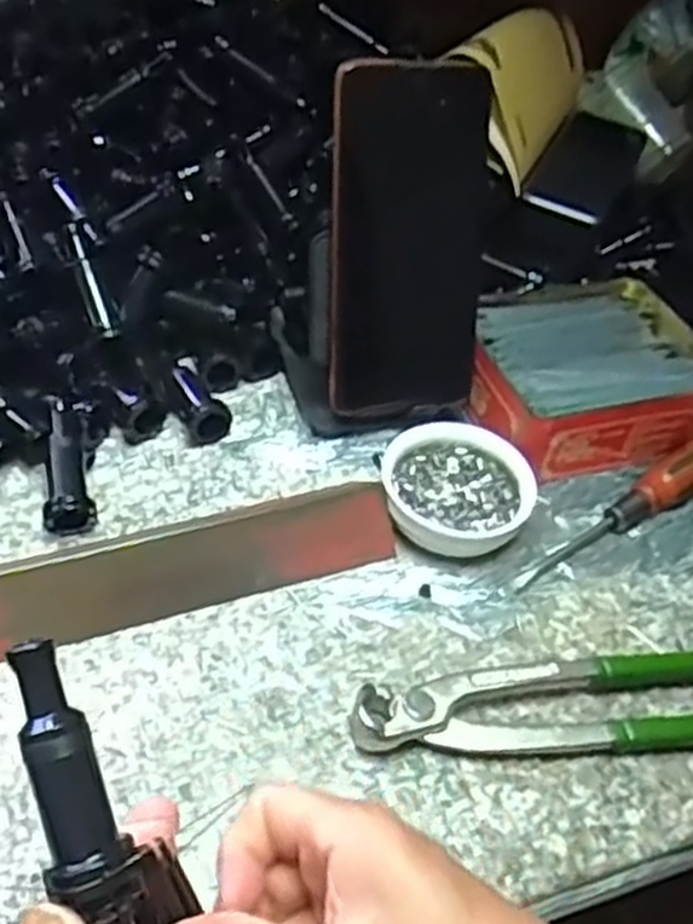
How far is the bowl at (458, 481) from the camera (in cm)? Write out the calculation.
Edge pixels: (380, 481), (537, 481)
Physical size ≈ 7.6 cm
Size in pixels = 537 − 380 = 157 px
Focal length ≈ 930 px
Depth = focal length × physical size ÷ size in pixels = 930 × 7.6 ÷ 157 = 45.0 cm
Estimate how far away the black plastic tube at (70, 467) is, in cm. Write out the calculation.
Edge pixels: (69, 404), (69, 535)
Physical size ≈ 6.2 cm
Size in pixels = 535 − 404 = 131 px
Depth = focal length × physical size ÷ size in pixels = 930 × 6.2 ÷ 131 = 44.0 cm
